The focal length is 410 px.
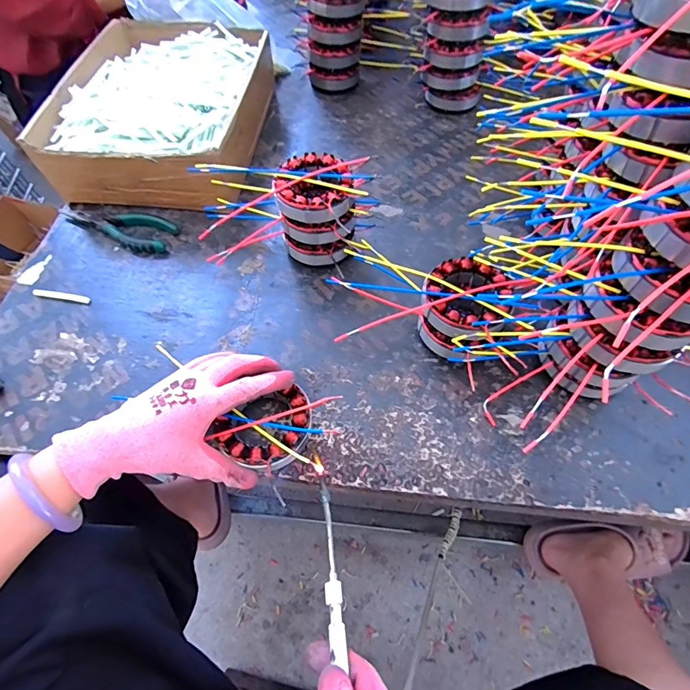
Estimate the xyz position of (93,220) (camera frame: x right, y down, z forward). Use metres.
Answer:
(-0.318, -0.157, 0.515)

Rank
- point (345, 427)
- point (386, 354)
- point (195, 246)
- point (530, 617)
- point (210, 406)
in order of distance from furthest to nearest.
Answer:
point (530, 617)
point (195, 246)
point (386, 354)
point (345, 427)
point (210, 406)

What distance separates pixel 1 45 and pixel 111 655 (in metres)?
1.011

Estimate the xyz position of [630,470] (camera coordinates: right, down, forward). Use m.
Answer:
(0.255, 0.112, 0.364)

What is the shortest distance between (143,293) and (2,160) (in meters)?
0.999

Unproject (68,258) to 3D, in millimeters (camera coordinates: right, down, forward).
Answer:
(-344, -108, 508)

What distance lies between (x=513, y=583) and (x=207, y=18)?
1.110 m

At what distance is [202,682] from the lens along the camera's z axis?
1.308 ft

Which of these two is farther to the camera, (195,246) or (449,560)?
(449,560)

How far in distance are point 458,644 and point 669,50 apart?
881 mm

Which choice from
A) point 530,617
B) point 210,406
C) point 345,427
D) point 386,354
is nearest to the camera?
point 210,406

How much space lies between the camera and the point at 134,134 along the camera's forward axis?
48.8 centimetres

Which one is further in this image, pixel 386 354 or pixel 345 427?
pixel 386 354

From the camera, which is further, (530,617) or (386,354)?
(530,617)

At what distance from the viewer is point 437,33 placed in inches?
22.88

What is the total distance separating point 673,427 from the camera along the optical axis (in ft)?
1.254

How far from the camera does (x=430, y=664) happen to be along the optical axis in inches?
28.87

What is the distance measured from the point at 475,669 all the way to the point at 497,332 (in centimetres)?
68.6

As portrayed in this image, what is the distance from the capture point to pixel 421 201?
0.553m

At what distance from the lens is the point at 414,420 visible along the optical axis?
394 mm

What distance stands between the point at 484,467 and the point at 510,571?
0.581 metres

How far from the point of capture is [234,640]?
76.4 centimetres

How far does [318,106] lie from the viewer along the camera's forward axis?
26.25 inches
